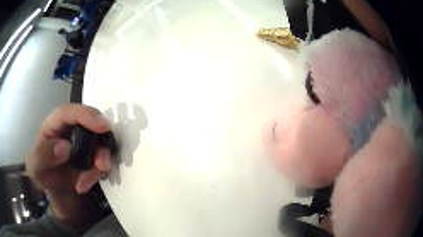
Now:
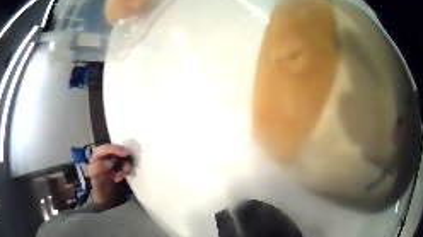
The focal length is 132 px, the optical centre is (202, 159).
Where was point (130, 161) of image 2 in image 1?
[112, 149]
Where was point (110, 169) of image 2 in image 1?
[65, 163]
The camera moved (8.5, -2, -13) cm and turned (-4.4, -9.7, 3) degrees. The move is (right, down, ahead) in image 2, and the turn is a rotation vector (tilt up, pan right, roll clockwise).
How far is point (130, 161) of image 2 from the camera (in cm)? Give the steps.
Same point in image 1: (112, 149)
Lens distortion: too large to triangulate
Depth ≈ 26.3 cm
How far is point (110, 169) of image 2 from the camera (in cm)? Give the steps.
Same point in image 1: (65, 163)
Lens distortion: too large to triangulate
Depth ≈ 22.8 cm
